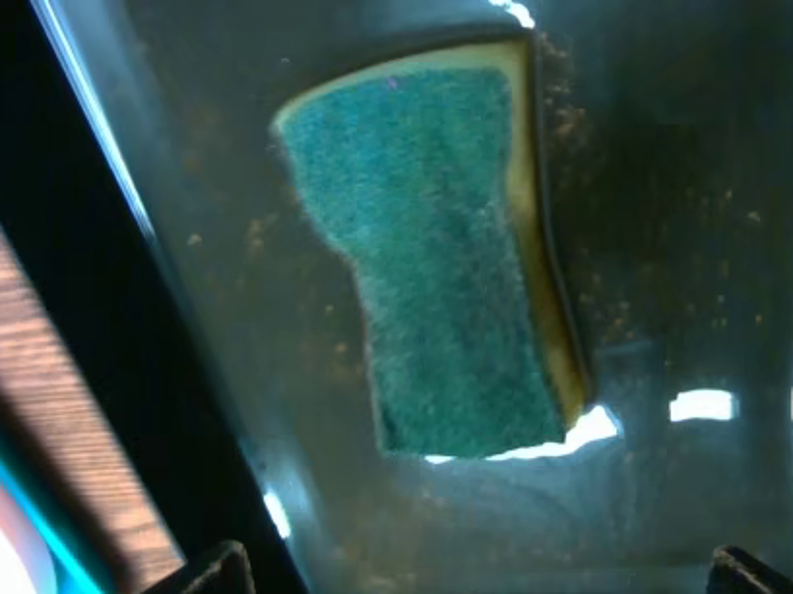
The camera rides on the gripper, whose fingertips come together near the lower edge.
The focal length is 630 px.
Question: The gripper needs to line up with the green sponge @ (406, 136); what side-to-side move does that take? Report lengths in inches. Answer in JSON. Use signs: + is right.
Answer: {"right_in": -0.6}

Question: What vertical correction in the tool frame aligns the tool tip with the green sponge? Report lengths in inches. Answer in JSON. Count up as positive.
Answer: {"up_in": 2.2}

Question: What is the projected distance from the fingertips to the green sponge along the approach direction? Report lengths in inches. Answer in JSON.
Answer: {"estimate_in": 2.5}

